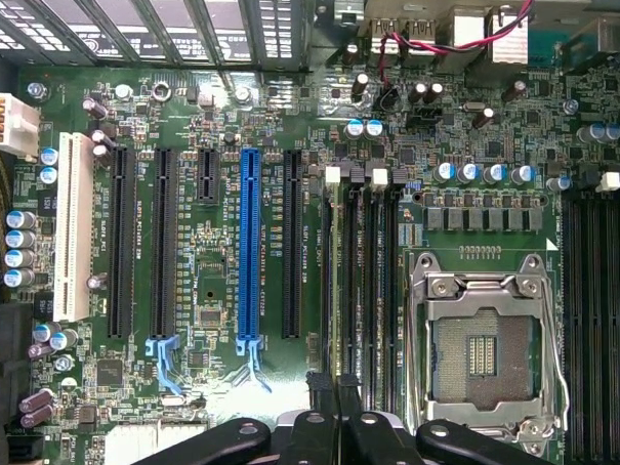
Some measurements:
[request] Taking depth into account, what's the distance between point x=123, y=77 and point x=200, y=308?
[reply] Roughly 0.123 meters
[request] Estimate depth: point x=520, y=346.
[reply] Roughly 0.203 meters
[request] How far does point x=314, y=222 lie from the point of view of this shot?
[reply] Roughly 0.204 meters
[request] I'd like the distance from the camera to point x=127, y=295.
[reply] Roughly 0.195 meters
[request] Is point x=123, y=77 more than 0.5 meters from where the picture was taken?
[reply] No
[request] At what distance from the camera does point x=200, y=308 appear?
[reply] Roughly 0.199 meters
[request] Find the distance between point x=80, y=141 and the camera.
[reply] Roughly 0.187 meters
